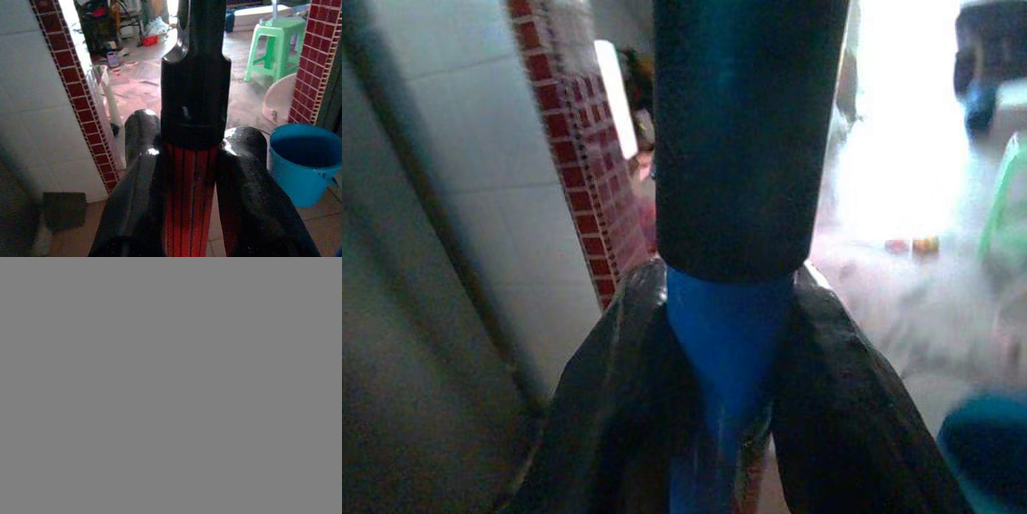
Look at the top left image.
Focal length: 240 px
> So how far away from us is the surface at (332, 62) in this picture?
~849 mm
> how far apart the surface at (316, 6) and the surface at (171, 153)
~1027 mm
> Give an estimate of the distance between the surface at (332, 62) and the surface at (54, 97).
~950 mm
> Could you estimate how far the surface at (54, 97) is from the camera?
~743 mm
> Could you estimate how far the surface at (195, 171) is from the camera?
~81 mm
